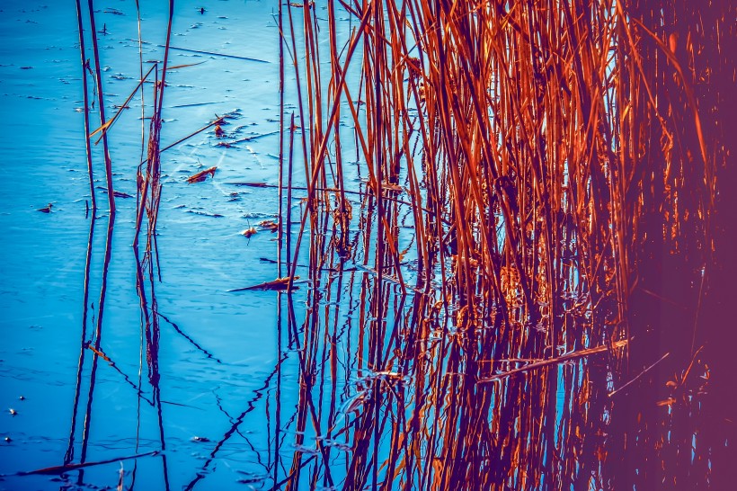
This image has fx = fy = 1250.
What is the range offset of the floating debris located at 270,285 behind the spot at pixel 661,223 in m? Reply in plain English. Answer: The offset in depth of the floating debris located at 270,285 relative to the spot at pixel 661,223 is 0.43 m.
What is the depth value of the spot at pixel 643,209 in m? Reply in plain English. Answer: The camera is separated from the spot at pixel 643,209 by 2.37 m.
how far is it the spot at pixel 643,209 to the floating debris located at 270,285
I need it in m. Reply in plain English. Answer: The 3D distance between the spot at pixel 643,209 and the floating debris located at 270,285 comes to 0.88 m.
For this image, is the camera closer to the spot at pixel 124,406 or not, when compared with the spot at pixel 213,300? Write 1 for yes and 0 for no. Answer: 1
